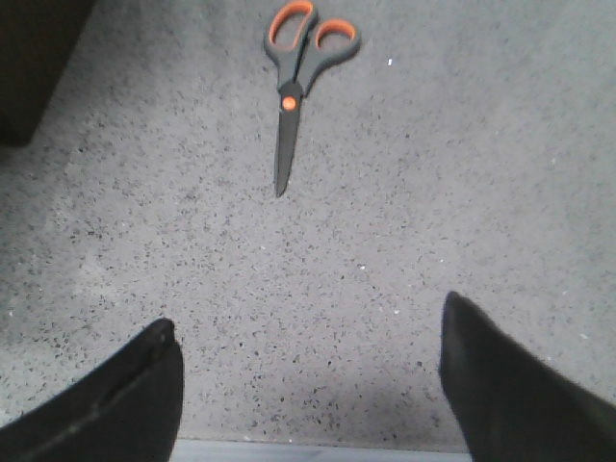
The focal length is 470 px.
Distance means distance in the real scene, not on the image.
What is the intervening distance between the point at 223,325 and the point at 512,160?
24.8cm

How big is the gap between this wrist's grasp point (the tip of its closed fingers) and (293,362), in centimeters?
16.3

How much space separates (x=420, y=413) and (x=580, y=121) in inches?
10.99

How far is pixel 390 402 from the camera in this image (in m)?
0.267

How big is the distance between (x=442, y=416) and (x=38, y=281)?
9.53 inches

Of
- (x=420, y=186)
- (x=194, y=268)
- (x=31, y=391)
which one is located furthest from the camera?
(x=420, y=186)

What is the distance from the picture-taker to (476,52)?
42.1 centimetres

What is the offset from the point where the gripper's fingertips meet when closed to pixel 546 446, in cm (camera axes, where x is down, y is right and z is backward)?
(0.1, 3.2, 4.6)

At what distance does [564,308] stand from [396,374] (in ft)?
0.405

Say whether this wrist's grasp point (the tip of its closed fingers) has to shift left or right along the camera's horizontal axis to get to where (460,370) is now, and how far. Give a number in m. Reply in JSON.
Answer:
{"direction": "right", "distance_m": 0.031}

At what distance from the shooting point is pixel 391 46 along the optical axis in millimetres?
413

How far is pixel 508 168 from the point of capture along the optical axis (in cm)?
35.9

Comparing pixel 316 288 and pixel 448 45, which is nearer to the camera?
pixel 316 288

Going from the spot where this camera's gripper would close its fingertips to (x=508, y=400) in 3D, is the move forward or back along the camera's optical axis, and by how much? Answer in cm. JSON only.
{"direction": "back", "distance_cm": 3.4}

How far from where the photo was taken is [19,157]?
1.030 feet

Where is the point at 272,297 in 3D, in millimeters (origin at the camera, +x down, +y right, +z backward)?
(48, -20, -288)

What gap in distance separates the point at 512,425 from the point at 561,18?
0.492m

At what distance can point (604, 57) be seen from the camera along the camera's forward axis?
0.439 m

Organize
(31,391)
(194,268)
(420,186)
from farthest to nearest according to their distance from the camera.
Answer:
(420,186), (194,268), (31,391)

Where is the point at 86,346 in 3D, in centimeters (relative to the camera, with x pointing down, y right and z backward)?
(7.0, -12.0, -26.2)

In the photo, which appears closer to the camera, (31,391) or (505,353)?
(505,353)

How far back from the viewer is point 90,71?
35.7 centimetres

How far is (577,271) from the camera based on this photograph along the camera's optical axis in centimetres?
32.2

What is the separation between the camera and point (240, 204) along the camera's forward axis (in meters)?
0.317

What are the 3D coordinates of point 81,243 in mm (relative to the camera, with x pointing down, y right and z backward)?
(15, -136, -290)

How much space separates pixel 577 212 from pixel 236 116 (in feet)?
0.850

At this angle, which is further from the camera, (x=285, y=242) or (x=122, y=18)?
(x=122, y=18)
